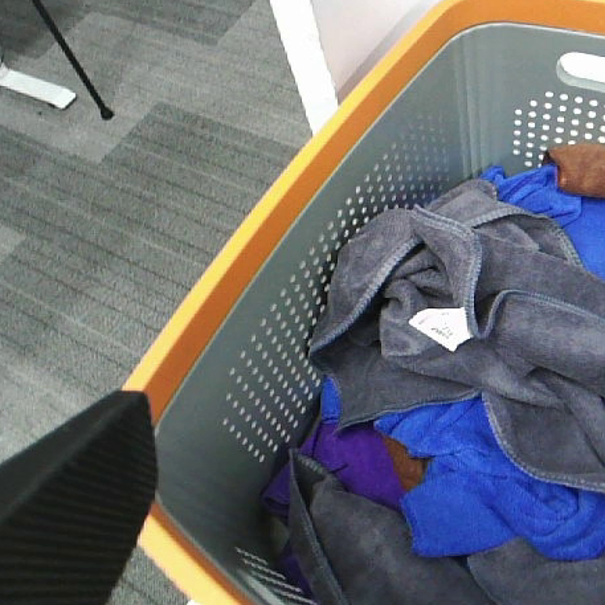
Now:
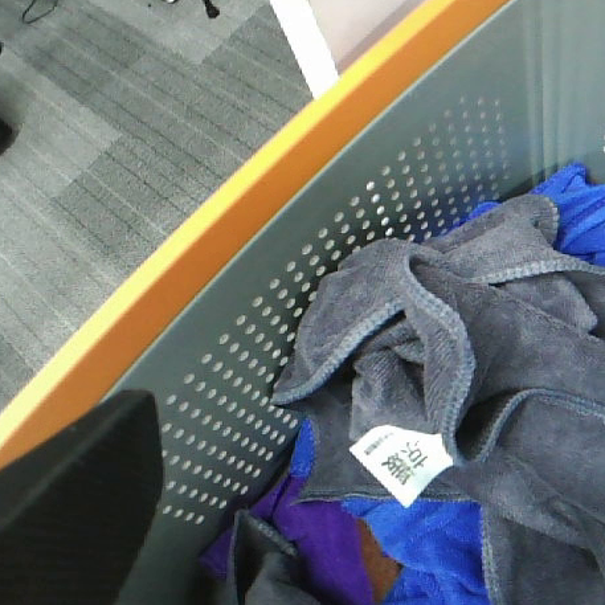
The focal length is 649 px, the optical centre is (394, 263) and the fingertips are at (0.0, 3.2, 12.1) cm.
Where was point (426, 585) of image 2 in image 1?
[451, 463]
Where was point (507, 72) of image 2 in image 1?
[446, 97]
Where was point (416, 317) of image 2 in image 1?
[435, 235]
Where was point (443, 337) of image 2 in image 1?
[457, 241]
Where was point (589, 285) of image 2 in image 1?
[528, 230]
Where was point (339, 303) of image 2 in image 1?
[365, 254]
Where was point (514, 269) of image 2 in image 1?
[481, 216]
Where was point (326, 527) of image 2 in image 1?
[359, 453]
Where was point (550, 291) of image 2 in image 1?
[505, 232]
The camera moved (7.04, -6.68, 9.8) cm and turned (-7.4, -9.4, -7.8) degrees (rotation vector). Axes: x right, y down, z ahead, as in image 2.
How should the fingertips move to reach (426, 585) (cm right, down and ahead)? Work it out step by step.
Same point in image 1: (451, 463)
Lens distortion: small
Corrected for the turn = (451, 463) rotated by (7.4, 9.4, 7.8) degrees = (535, 391)
Shift in y = 391 - 585 = -194 px
Pixels from centre = 391 - 263 = 128 px
Depth = (focal length * move down - pixels from centre * move ahead) / shift = (649 * (-6.68) - 128 * 9.8) / (-194) = (-4335.32 - 1254.4) / (-194) = -5589.72 / (-194) = 28.8 cm
Right of the camera = (x - centre x) * depth / focal length = (426 - 394) * 28.8 / 649 = 1.4 cm
Down from the camera = (y - centre y) * depth / focal length = (585 - 263) * 28.8 / 649 = 14.3 cm
From the fingertips = (right, down, depth) - fingertips = (1.4, 14.3, 28.8) - (0.0, 3.2, 12.1) = (1.4, 11.1, 16.7) cm
Would the fingertips close on that exact spot? no
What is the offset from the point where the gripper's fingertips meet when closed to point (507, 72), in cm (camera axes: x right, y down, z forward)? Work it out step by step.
Same point in image 1: (446, 97)
Lens distortion: small
Corrected for the turn = (446, 97) rotated by (7.4, 9.4, 7.8) degrees = (590, 14)
Shift in x = 590 - 507 = 83 px
Pixels from centre = 590 - 394 = 196 px
Depth = (focal length * move right - pixels from centre * move ahead) / shift = (649 * 7.04 - 196 * 9.8) / 83 = (4568.96 - 1920.8) / 83 = 2648.16 / 83 = 31.9 cm
Right of the camera = (x - centre x) * depth / focal length = (507 - 394) * 31.9 / 649 = 5.6 cm
Down from the camera = (y - centre y) * depth / focal length = (72 - 263) * 31.9 / 649 = -9.4 cm
From the fingertips = (right, down, depth) - fingertips = (5.6, -9.4, 31.9) - (0.0, 3.2, 12.1) = (5.6, -12.6, 19.8) cm
Would the fingertips close on that exact spot? no
